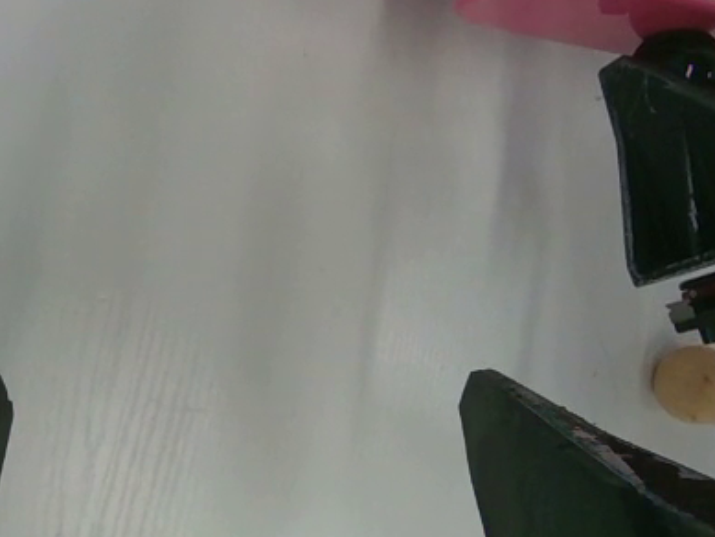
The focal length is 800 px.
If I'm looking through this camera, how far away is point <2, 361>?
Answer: The depth is 25.7 centimetres.
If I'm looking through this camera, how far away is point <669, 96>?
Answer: 27.4 centimetres from the camera.
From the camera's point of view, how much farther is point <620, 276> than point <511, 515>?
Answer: Depth difference is 29.1 centimetres.
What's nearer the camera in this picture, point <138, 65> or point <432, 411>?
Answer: It looks like point <138, 65> is nearer.
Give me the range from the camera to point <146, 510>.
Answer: Point <146, 510> sits about 28.4 centimetres away.
